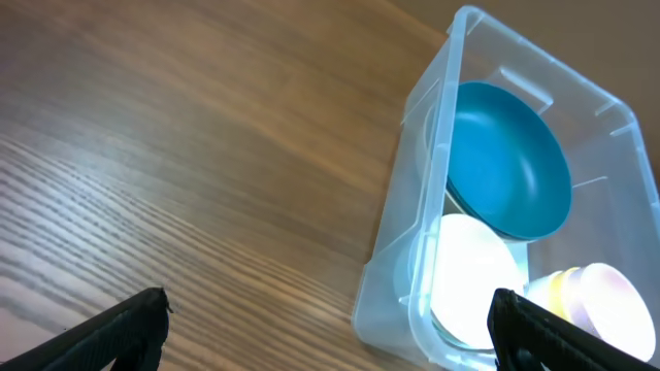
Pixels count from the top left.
Give me the depth of the point at <597, 306>. Report lengths in millimeters. No need to be exact. Answer in JSON. Answer: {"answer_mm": 273}
how far is it the white bowl @ <469, 273> to the pink cup @ <608, 299>
Report lengths in millimeters. No need to be exact. Answer in JSON. Answer: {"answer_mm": 112}
Which is at less depth: the blue bowl @ <505, 159> or the pink cup @ <608, 299>? Answer in JSON. Answer: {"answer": "pink cup"}
How far from the camera would you say the white bowl @ <469, 273> is? Report lengths in millimeters. No need to be exact. Answer in JSON. Answer: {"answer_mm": 306}
What's the as-the-crow-flies distance from the point at <503, 136> to the blue bowl @ <505, 159>? Report lengths in millimeters. No need to be exact. Answer in JSON. Answer: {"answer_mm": 31}
